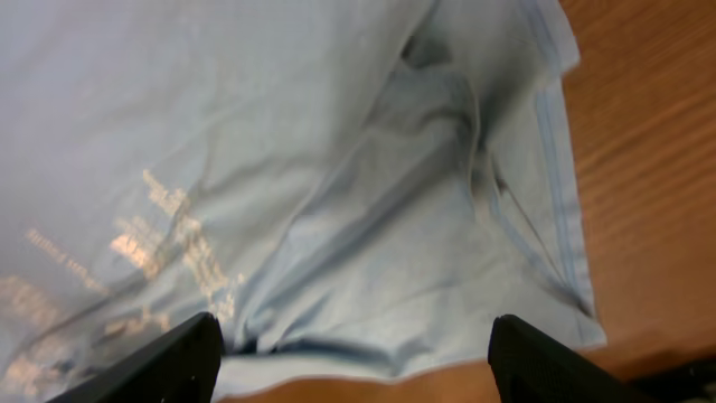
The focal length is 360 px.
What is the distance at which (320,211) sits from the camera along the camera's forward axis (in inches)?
9.65

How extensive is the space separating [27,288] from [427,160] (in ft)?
1.178

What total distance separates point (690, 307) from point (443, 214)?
0.188m

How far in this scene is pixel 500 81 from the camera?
19.5 cm

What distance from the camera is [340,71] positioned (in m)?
0.202

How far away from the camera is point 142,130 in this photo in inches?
9.15

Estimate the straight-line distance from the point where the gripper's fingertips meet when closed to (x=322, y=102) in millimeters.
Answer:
149

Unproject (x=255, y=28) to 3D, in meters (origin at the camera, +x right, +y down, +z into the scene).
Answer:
(-0.054, -0.093, 0.196)

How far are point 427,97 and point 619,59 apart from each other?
9.7cm

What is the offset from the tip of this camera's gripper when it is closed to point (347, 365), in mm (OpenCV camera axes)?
(-6, 110, 222)

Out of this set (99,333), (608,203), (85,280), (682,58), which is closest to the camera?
(682,58)

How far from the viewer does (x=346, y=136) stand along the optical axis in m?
0.219

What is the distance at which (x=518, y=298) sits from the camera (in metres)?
0.263

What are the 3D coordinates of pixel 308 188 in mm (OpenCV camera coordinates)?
(-31, -7, 238)

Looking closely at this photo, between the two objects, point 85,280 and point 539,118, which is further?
point 85,280

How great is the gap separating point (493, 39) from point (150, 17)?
0.186 meters

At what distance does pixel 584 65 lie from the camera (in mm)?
187

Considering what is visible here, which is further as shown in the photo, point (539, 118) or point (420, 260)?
point (420, 260)

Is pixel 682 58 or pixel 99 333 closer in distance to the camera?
pixel 682 58

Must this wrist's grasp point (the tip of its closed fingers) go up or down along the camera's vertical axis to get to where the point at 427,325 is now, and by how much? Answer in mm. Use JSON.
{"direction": "down", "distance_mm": 63}

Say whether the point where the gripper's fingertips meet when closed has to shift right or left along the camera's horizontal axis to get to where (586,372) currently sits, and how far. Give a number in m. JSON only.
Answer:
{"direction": "right", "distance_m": 0.041}

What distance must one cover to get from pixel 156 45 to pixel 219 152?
0.228 ft

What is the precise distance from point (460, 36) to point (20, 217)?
34.1 cm

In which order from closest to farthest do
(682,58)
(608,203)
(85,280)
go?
(682,58)
(608,203)
(85,280)

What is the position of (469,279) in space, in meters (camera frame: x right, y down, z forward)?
(0.082, 0.057, 0.260)

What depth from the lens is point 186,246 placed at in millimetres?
273

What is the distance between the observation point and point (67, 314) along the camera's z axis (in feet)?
1.069
